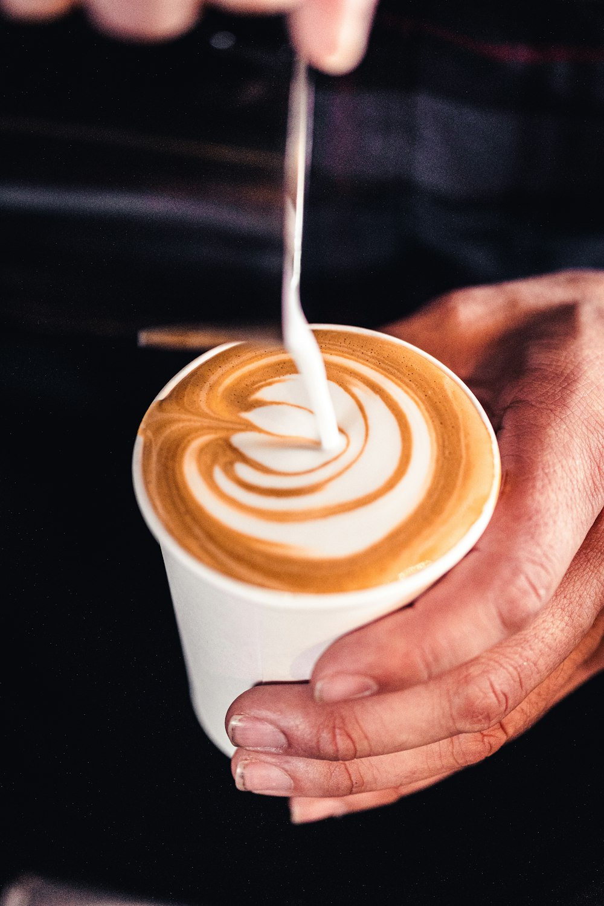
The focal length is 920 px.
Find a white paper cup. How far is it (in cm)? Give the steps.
Pixel: (273, 618)
Edge pixels: (186, 661), (494, 447)
Size in pixels = sqrt((494 - 186)^2 + (661 - 447)^2) = 375 px
True size: about 8.6 cm
Depth = focal length * true size / size in pixels = 920 * 8.6 / 375 = 21.1 cm
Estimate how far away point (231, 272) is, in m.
0.188
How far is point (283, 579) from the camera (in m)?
0.197
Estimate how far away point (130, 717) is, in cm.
27.5
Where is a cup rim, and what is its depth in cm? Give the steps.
Pixel: (319, 598)
Edge pixels: (146, 522), (496, 500)
Size in pixels = sqrt((496 - 146)^2 + (522 - 500)^2) = 351 px
True size: about 7.6 cm
Depth = focal length * true size / size in pixels = 920 * 7.6 / 351 = 19.9 cm
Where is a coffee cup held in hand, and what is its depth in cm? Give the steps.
Pixel: (305, 501)
Edge pixels: (179, 610), (453, 378)
Size in pixels = sqrt((453 - 179)^2 + (610 - 378)^2) = 359 px
True size: about 8.6 cm
Depth = focal length * true size / size in pixels = 920 * 8.6 / 359 = 22.0 cm
